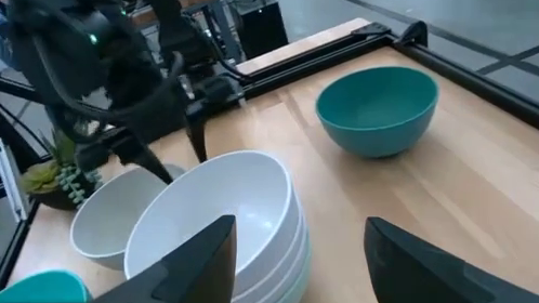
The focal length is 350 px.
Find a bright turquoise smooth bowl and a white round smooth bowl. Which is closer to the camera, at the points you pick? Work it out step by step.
Bright turquoise smooth bowl: at (377, 104), depth: about 51.0 cm
White round smooth bowl: at (110, 212), depth: about 45.0 cm
Comparison: 45.0 < 51.0
Closer to the camera: white round smooth bowl
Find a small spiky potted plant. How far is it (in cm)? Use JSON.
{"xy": [57, 183], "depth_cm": 53.3}
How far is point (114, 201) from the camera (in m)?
0.456
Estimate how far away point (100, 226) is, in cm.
43.3
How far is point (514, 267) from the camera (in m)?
0.303
